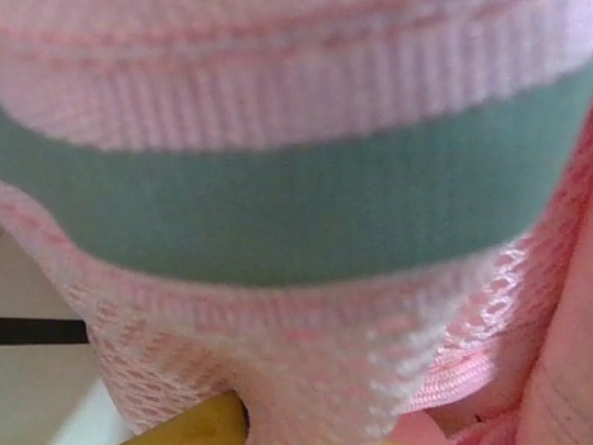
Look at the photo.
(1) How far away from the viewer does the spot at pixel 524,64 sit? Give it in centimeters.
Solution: 4 centimeters
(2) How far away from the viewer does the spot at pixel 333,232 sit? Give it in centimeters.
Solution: 5 centimeters
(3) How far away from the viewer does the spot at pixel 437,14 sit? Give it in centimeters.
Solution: 4 centimeters
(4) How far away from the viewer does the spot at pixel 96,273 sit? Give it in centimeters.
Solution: 5 centimeters
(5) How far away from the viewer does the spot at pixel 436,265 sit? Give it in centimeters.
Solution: 5 centimeters
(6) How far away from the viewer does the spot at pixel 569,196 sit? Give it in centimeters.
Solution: 7 centimeters
